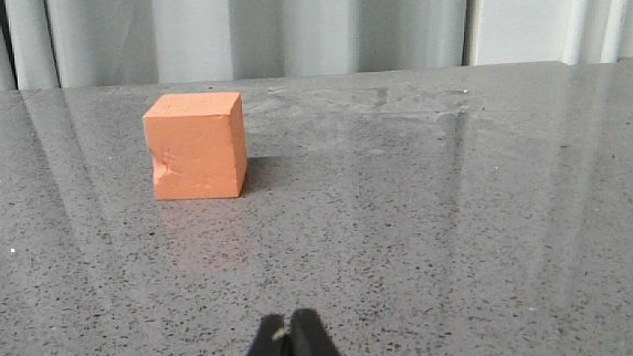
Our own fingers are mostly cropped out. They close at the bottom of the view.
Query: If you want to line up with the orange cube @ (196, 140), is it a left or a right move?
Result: left
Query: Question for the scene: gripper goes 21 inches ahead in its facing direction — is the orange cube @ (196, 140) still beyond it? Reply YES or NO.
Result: NO
